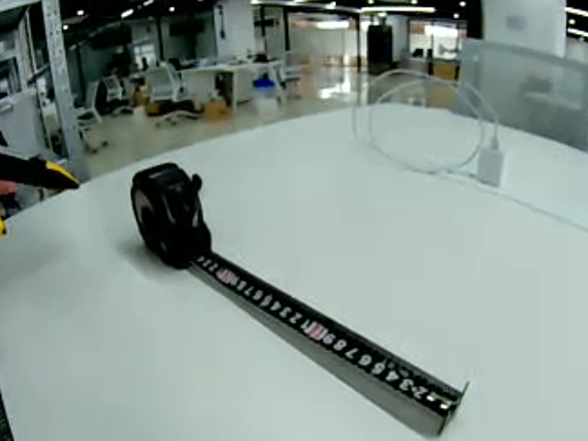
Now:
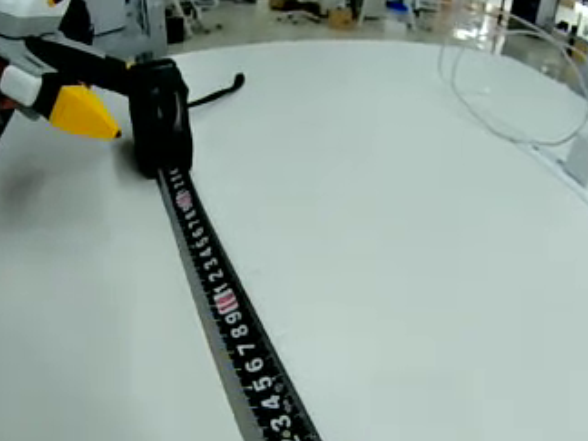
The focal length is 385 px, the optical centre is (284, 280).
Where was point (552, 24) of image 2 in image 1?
[408, 54]
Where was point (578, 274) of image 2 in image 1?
[521, 244]
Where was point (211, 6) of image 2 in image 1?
[94, 124]
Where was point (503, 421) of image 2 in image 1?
[524, 341]
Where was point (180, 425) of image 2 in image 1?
[332, 423]
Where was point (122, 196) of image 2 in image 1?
[162, 288]
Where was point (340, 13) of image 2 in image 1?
[214, 104]
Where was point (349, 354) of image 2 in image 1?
[411, 337]
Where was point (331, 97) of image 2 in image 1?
[281, 176]
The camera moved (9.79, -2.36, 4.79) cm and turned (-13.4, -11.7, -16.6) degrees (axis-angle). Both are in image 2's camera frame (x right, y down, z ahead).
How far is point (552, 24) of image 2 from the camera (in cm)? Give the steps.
Match in image 1: (408, 54)
Lens distortion: too large to triangulate
Depth ~ 351.4 cm
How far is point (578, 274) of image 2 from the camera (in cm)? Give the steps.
Match in image 1: (521, 244)
Lens distortion: too large to triangulate
Depth ~ 23.2 cm
